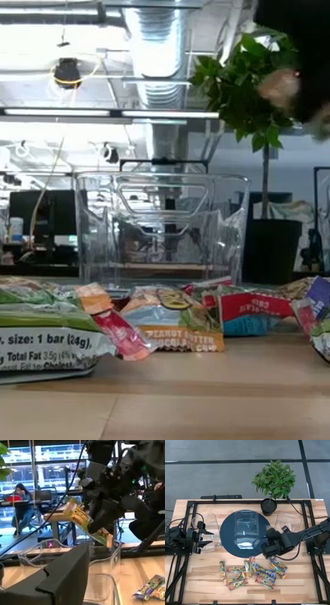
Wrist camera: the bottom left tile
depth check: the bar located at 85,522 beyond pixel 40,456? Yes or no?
No
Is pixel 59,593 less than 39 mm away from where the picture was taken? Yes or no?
No
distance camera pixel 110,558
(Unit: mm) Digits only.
514
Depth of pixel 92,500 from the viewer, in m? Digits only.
0.45
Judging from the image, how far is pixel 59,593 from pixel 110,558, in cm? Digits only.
46
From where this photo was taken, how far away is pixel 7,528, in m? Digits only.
4.35
